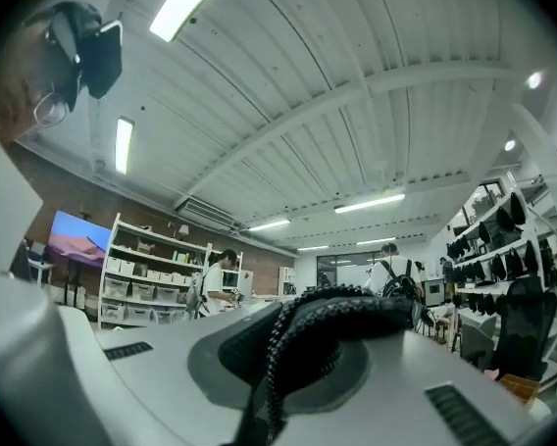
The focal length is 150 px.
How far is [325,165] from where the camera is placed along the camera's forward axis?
209.6 centimetres

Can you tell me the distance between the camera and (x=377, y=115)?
122.1 cm

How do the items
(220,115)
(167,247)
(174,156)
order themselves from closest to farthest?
(220,115) < (174,156) < (167,247)

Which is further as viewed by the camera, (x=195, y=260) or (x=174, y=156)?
(x=195, y=260)

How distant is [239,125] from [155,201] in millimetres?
3262

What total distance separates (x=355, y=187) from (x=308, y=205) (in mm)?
1095

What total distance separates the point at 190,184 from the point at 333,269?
485.2 centimetres

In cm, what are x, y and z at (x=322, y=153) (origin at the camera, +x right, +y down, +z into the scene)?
(59.2, -96.6, 189.4)

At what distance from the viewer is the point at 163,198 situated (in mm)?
3231

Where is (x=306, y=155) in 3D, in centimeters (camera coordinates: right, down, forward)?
(38.3, -95.3, 196.2)

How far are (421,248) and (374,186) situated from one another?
10.526 feet

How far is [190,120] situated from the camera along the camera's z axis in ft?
4.796

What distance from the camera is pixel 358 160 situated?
190.1 cm

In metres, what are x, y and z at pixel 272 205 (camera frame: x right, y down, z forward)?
(-0.148, -0.405, 3.377)

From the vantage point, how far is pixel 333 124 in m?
1.468

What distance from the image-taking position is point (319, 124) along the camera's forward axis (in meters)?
1.501

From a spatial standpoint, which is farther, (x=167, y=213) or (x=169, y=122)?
(x=167, y=213)

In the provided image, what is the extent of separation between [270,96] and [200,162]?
151.0cm

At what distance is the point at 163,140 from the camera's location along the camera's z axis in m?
1.701

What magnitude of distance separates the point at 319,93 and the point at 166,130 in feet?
6.330

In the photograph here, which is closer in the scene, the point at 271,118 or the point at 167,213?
the point at 271,118

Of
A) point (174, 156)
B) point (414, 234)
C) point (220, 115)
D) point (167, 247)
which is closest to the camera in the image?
point (220, 115)

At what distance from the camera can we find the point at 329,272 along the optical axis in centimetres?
478.5
